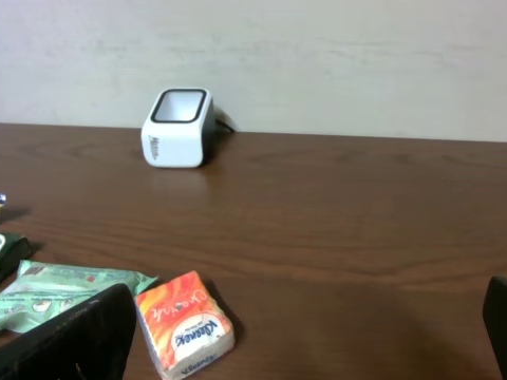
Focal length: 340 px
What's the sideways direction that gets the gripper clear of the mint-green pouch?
right
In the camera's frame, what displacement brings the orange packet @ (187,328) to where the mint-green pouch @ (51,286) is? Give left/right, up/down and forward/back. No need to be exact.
left: 123 mm, up: 19 mm, forward: 37 mm
